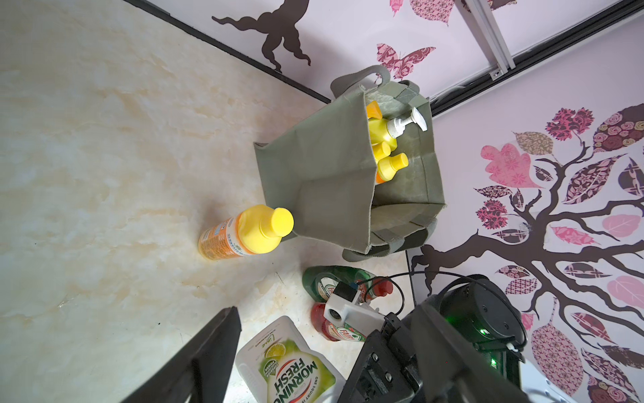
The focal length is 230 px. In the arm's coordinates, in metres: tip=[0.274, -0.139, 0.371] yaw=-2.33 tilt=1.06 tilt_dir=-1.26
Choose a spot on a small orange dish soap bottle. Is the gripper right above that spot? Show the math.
Small orange dish soap bottle: at (249, 234)
Going straight down, the gripper lands at: (173, 303)
Gap right in the picture ≈ 0.024 m
Gap up in the picture ≈ 0.067 m
Picture right, in the arm's axes = (cos(yaw), sin(yaw)) = (cos(-2.33), sin(-2.33)) = (-0.688, -0.725)
Picture up, in the arm's axes = (-sin(yaw), cos(yaw)) = (0.725, -0.688)
Move = gap right × picture right + gap up × picture up = 0.024 × (-0.688, -0.725) + 0.067 × (0.725, -0.688) = (0.032, -0.063) m
New position = tip + move = (0.274, -0.139) + (0.032, -0.063) = (0.306, -0.202) m
Distance to move = √(0.032² + (-0.063)²) = 0.071 m
Lined up (within 0.02 m)? 0.071 ≥ 0.02, so no
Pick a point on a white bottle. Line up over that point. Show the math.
White bottle: at (285, 372)
Going straight down, the gripper lands at: (173, 303)
Gap right in the picture ≈ 0.102 m
Gap up in the picture ≈ -0.068 m
Picture right, in the arm's axes = (cos(yaw), sin(yaw)) = (cos(-2.33), sin(-2.33)) = (-0.688, -0.725)
Picture up, in the arm's axes = (-sin(yaw), cos(yaw)) = (0.725, -0.688)
Move = gap right × picture right + gap up × picture up = 0.102 × (-0.688, -0.725) + (-0.068) × (0.725, -0.688) = (-0.119, -0.027) m
New position = tip + move = (0.274, -0.139) + (-0.119, -0.027) = (0.155, -0.166) m
Distance to move = √((-0.119)² + (-0.027)²) = 0.122 m
Lined up before moving (within 0.02 m)? 0.122 ≥ 0.02, so no
